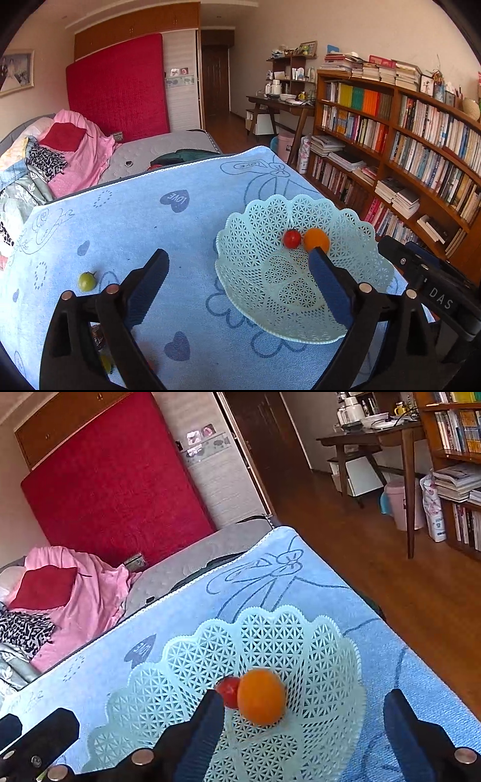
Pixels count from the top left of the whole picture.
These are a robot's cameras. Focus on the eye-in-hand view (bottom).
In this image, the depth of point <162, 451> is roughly 276cm.
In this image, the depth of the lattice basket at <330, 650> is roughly 20cm.
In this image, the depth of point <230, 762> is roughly 20cm.
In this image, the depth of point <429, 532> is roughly 164cm.
